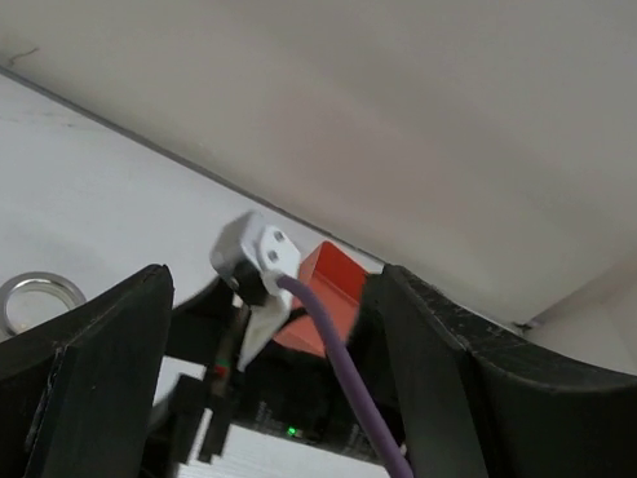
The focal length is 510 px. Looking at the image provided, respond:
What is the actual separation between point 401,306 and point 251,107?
0.606m

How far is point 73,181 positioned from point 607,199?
806mm

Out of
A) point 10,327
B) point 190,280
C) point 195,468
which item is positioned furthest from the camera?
point 190,280

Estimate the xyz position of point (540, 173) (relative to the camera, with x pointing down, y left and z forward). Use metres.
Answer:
(-0.102, -0.344, 0.794)

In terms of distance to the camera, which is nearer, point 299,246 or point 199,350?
point 199,350

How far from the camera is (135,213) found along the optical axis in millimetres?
613

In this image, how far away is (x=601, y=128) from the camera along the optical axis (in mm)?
738

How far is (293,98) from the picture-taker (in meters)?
0.678

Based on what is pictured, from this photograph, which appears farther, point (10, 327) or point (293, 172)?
point (293, 172)

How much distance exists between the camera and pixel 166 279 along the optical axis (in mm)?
141

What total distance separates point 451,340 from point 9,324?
1.176 feet

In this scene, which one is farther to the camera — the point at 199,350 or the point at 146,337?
the point at 199,350

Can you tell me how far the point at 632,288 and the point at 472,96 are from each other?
22.29 inches

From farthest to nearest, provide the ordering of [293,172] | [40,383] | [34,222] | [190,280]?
[293,172] > [190,280] > [34,222] > [40,383]

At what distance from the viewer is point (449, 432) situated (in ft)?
0.288

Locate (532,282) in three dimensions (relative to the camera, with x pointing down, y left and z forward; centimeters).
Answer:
(8.2, -41.1, 99.1)

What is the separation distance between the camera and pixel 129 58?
0.625 m

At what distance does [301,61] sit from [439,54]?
6.97 inches

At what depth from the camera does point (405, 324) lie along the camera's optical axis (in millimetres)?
120

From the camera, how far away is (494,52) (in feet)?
2.113

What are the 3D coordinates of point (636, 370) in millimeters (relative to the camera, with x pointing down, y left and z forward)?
(233, -565, 927)

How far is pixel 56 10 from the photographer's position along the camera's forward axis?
0.578m
